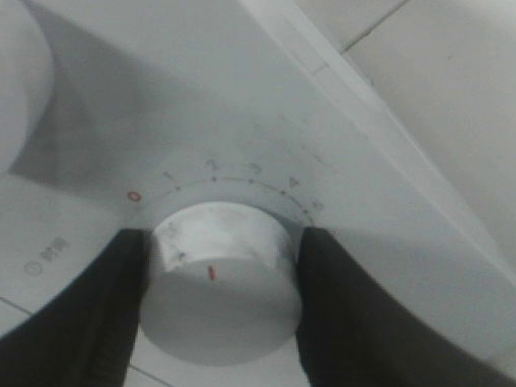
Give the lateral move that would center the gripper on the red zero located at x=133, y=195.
From here, 1.9 centimeters left.

